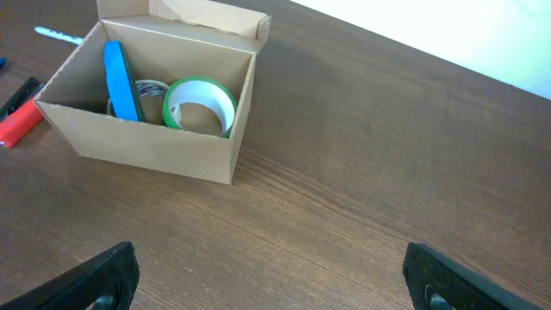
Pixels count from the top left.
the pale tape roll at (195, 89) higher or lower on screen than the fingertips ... higher
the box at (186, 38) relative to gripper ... 10.7 cm left, 5.9 cm up and 29.3 cm forward
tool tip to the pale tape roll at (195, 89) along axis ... 28.7 cm
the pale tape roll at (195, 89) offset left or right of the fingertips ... 10.1 cm left
